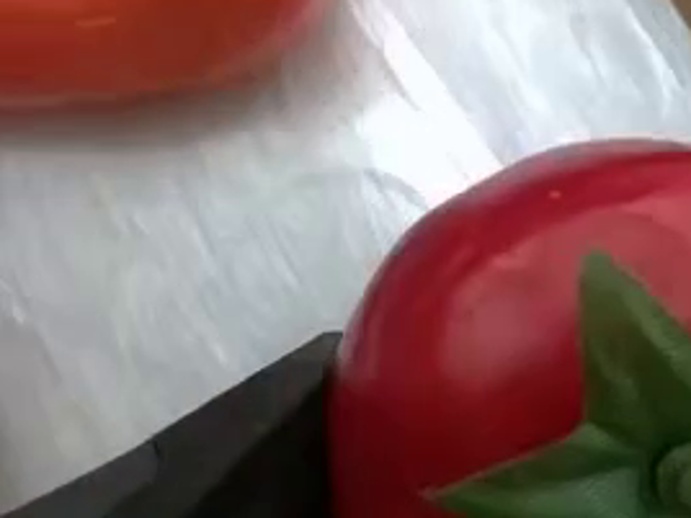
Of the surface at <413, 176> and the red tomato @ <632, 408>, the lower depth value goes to the red tomato @ <632, 408>.
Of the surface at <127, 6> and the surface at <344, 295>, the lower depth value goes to the surface at <127, 6>.
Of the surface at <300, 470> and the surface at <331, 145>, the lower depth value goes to the surface at <300, 470>.
